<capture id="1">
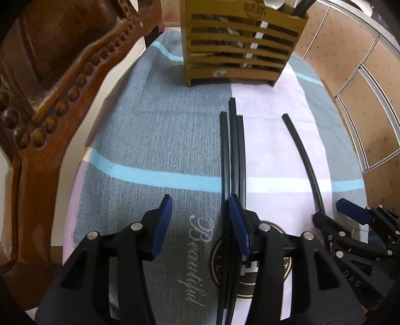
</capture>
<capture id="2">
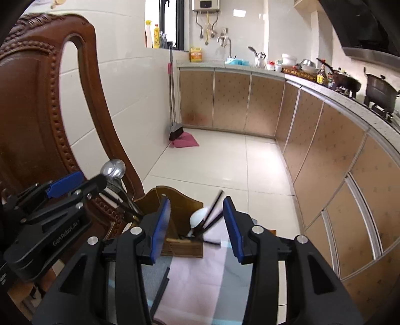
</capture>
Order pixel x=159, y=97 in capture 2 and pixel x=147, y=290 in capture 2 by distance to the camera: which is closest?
pixel x=147, y=290 in capture 2

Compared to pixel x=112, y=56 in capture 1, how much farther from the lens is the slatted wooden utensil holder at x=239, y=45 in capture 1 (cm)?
3.8

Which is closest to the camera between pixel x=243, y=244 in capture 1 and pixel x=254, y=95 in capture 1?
pixel x=243, y=244 in capture 1

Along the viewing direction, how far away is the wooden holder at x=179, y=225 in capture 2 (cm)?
30.8

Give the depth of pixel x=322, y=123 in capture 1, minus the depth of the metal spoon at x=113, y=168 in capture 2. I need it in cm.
-10.3

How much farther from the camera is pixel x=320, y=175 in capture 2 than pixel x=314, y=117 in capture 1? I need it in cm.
48.2

